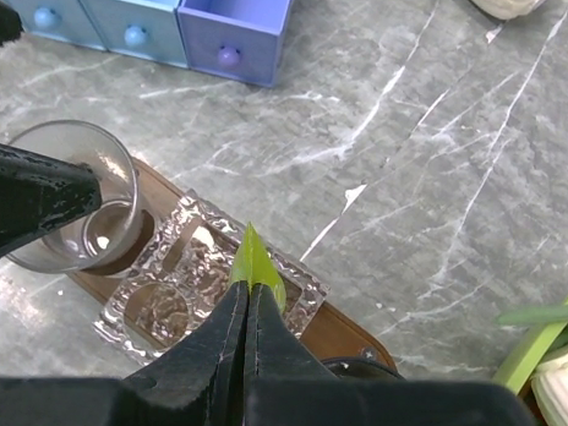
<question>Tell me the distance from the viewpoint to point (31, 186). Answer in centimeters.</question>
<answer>Depth: 11.6 centimeters.</answer>
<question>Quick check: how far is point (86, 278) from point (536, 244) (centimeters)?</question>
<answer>I'd say 35.2 centimeters.</answer>
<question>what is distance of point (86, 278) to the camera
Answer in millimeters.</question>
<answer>346 millimeters from the camera.</answer>
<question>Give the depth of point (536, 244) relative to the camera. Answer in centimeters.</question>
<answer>That's 39.2 centimeters.</answer>
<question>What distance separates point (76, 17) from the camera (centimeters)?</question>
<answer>I'd estimate 37.7 centimeters.</answer>
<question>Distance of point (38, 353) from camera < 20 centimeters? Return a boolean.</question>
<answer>false</answer>
